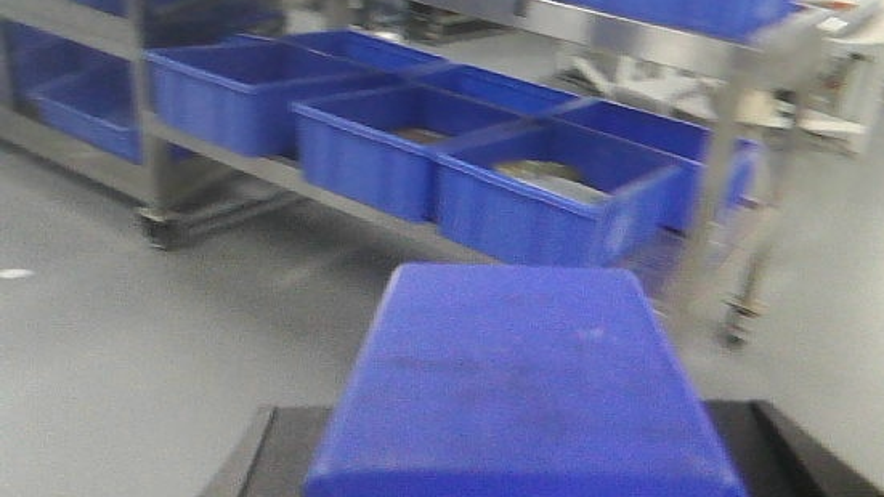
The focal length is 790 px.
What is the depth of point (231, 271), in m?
2.18
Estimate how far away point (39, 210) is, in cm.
233.8
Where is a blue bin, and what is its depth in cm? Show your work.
Pixel: (525, 484)
Opposite edges: (315, 458), (727, 458)
Span in pixels = 727 − 315 = 412 px
Real span ≈ 4.0 cm
Distance from the camera = focal length × real span ÷ span in pixels = 790 × 4.0 ÷ 412 = 7.7 cm
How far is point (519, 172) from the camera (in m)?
1.67
